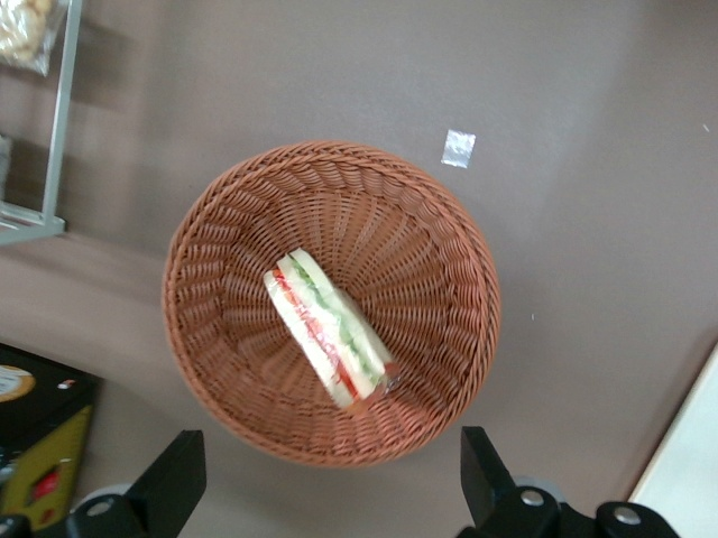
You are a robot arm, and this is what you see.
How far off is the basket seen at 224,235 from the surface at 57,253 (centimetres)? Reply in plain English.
A string stretched from the surface at 57,253 to the basket seen at 224,235 would measure 18.8 centimetres.
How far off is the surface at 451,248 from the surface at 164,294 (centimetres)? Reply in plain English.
A string stretched from the surface at 164,294 to the surface at 451,248 would measure 25.6 centimetres.
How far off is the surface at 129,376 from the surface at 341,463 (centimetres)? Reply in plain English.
A string stretched from the surface at 341,463 to the surface at 129,376 would measure 24.6 centimetres.
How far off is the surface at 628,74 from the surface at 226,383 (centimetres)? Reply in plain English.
A string stretched from the surface at 226,383 to the surface at 628,74 would measure 46.0 centimetres.
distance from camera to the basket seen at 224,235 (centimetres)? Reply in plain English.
The camera is separated from the basket seen at 224,235 by 39.8 centimetres.
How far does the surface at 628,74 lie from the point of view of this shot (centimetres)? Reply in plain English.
The estimated depth of the surface at 628,74 from the camera is 37.6 centimetres.
